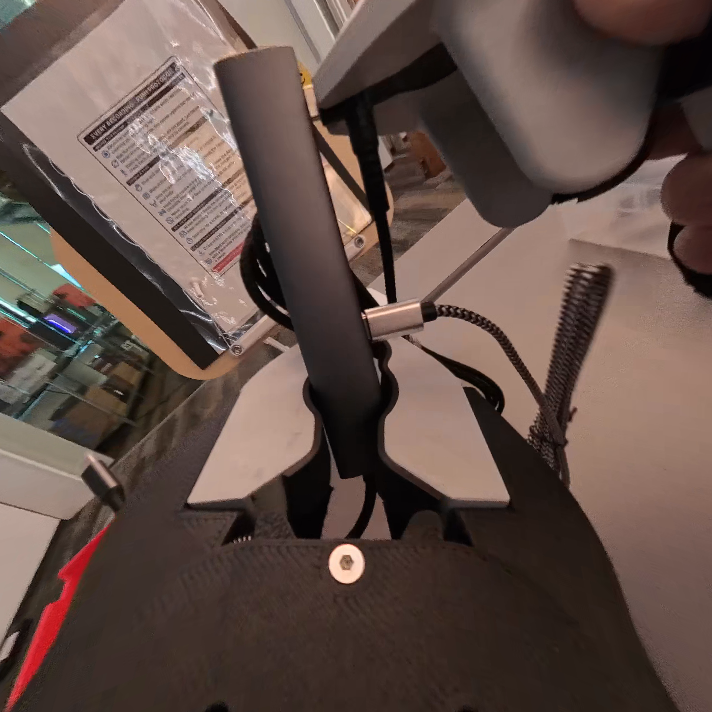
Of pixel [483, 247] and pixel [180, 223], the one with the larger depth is pixel [483, 247].
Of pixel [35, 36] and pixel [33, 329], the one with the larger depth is pixel [33, 329].
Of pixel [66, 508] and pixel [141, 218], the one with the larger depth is pixel [66, 508].
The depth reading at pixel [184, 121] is 311mm.
